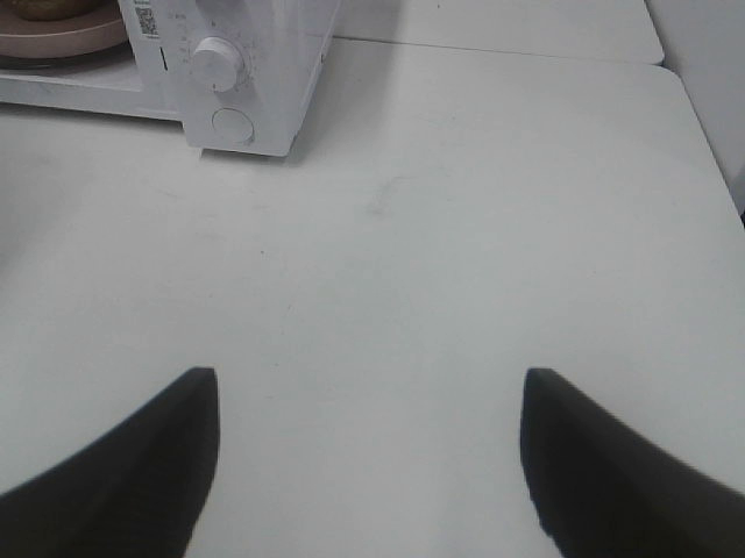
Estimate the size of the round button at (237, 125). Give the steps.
True size: about 3.7 cm
Opposite edges: (212, 125), (253, 125)
Size in the image = 253 - 212 = 41 px
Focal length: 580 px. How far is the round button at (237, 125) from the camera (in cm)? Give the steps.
Depth = focal length * true size / size in the image = 580 * 3.7 / 41 = 52.3 cm
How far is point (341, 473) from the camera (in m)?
0.355
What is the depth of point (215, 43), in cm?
43.9
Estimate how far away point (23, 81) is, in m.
0.531
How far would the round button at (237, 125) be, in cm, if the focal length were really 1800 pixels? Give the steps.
Depth = focal length * true size / size in the image = 1800 * 3.7 / 41 = 162.4 cm
